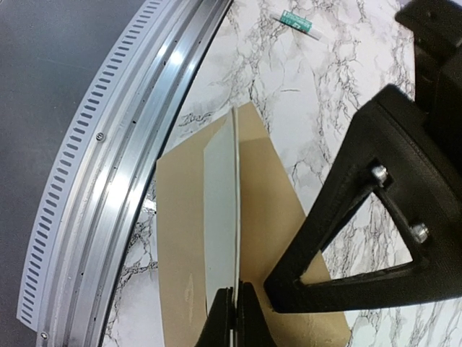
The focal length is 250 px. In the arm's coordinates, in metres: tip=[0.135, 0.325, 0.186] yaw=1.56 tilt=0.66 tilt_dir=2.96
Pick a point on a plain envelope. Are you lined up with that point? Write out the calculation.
Plain envelope: at (273, 216)
Going straight down, the gripper lands at: (205, 251)
Gap right in the picture ≈ 0.020 m
Gap up in the picture ≈ 0.034 m
Picture right, in the arm's axes = (cos(yaw), sin(yaw)) = (cos(1.56), sin(1.56)) = (0.011, 1.000)
Picture up, in the arm's axes = (-sin(yaw), cos(yaw)) = (-1.000, 0.011)
Move = gap right × picture right + gap up × picture up = 0.020 × (0.011, 1.000) + 0.034 × (-1.000, 0.011) = (-0.034, 0.020) m
New position = tip + move = (0.135, 0.325) + (-0.034, 0.020) = (0.101, 0.345) m
Length of the move = √((-0.034)² + 0.020²) = 0.039 m
Lined up (within 0.02 m)? 0.039 ≥ 0.02, so no
